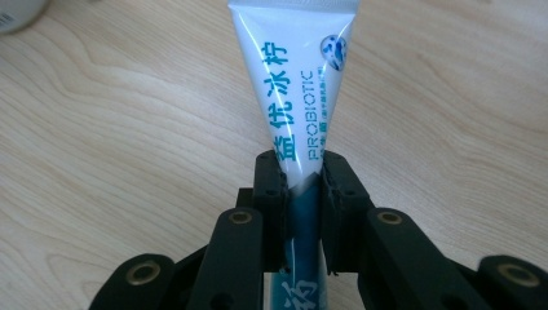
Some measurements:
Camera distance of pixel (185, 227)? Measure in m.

0.167 m

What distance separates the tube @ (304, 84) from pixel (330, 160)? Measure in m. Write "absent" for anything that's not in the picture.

0.028 m

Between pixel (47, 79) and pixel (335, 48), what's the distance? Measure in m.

0.205 m

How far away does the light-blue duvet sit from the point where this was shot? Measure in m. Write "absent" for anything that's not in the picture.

absent

